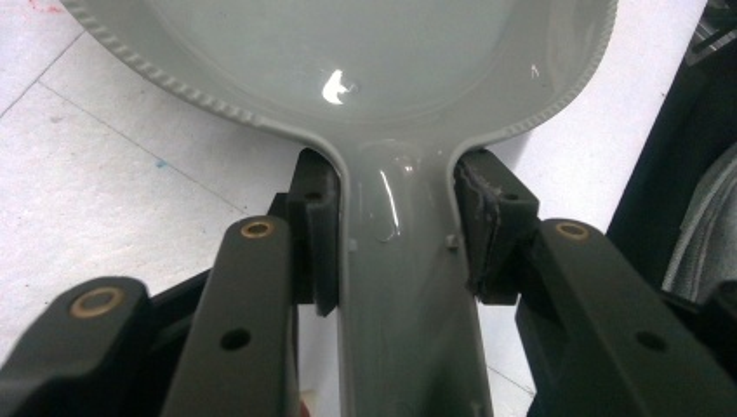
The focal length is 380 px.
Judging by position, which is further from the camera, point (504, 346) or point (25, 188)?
point (504, 346)

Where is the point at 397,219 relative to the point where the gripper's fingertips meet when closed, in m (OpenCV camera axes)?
(0.002, 0.007, -0.013)

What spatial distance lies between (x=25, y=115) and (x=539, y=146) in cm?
17.8

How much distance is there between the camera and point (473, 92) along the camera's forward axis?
12.8cm

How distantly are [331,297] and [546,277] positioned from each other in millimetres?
46

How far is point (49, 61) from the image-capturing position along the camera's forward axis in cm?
11.6

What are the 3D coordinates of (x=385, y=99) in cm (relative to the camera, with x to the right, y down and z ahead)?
(0.5, -3.6, 12.6)

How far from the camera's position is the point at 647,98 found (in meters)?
0.171

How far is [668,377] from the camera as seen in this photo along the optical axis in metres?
0.048

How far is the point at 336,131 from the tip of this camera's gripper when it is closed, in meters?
0.023

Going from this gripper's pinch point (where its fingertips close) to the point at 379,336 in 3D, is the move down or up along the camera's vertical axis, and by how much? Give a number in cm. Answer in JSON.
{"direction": "down", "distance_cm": 3.3}

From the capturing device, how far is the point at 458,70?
0.134 metres

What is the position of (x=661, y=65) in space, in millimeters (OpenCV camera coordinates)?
(138, -68, 176)

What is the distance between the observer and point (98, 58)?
0.120 meters

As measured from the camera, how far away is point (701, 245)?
223mm

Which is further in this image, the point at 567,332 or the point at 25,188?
the point at 25,188

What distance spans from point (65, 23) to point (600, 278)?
0.163 m

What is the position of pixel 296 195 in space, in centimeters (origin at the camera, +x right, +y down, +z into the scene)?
(-1.6, -0.3, 8.3)

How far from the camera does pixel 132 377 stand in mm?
56

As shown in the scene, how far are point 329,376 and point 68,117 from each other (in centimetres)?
11.6

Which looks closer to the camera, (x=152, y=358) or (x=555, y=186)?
(x=152, y=358)

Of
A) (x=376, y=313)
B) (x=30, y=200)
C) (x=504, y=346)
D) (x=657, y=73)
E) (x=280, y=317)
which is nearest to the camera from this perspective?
(x=280, y=317)

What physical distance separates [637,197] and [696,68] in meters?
0.156

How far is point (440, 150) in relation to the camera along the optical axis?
4.10 inches

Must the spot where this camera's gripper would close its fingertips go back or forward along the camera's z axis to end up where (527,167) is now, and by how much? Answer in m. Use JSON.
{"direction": "forward", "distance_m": 0.044}

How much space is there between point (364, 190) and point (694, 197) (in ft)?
0.830

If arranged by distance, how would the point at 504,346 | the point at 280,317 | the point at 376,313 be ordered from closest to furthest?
1. the point at 280,317
2. the point at 376,313
3. the point at 504,346
